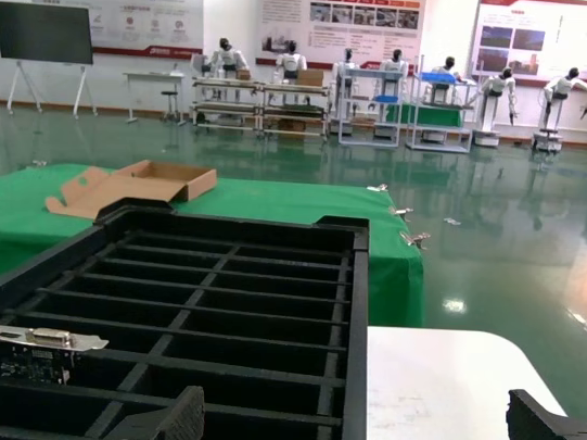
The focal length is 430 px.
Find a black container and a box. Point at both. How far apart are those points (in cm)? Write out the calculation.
Black container: at (246, 311), depth ~ 42.3 cm
Box: at (94, 189), depth ~ 111.8 cm
Offset in the image plane ~ 56.4 cm
Depth offset = 111.8 - 42.3 = 69.5 cm
Total distance = sqrt(offset in the image plane**2 + depth offset**2) = sqrt(56.4**2 + 69.5**2) = 89.5 cm
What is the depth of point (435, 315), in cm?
215.3
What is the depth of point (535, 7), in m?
5.704
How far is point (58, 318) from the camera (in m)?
0.360
